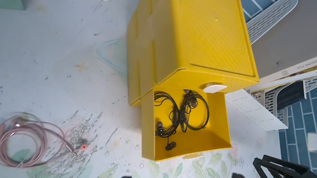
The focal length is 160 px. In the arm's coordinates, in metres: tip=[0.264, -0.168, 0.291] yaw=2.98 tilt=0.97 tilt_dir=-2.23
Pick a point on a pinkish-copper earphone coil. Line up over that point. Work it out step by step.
Pinkish-copper earphone coil: pixel (20, 139)
Where the gripper would land: (100, 157)
Gap right in the picture ~ -0.124 m
Gap up in the picture ~ 0.029 m
Picture right, in the arm's axes = (cos(yaw), sin(yaw)) = (cos(2.98), sin(2.98)) = (-0.987, 0.161)
Picture up, in the arm's axes = (-sin(yaw), cos(yaw)) = (-0.161, -0.987)
Move = gap right * picture right + gap up * picture up = -0.124 * (-0.987, 0.161) + 0.029 * (-0.161, -0.987) = (0.118, -0.049) m
Goal = tip + move = (0.264, -0.168) + (0.118, -0.049) = (0.382, -0.217) m
Distance to move = sqrt(0.118**2 + (-0.049)**2) = 0.128 m
Lined up before moving (within 0.02 m)? 0.128 >= 0.02, so no
